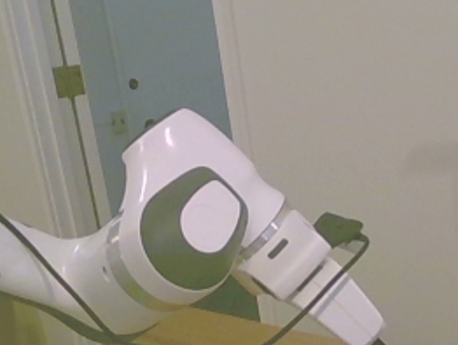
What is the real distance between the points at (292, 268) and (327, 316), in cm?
4.9
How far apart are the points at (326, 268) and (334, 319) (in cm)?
4.3
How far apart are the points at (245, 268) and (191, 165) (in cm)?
10.5
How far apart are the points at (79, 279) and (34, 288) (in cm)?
3.6
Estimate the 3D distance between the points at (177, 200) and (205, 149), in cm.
7.6
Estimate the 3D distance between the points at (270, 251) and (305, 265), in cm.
4.4
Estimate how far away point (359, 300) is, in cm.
57.3
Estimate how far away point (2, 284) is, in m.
0.539
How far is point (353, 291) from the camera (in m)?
0.572
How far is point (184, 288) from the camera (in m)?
0.520
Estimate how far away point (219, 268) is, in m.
0.531
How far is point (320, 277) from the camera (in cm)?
57.4
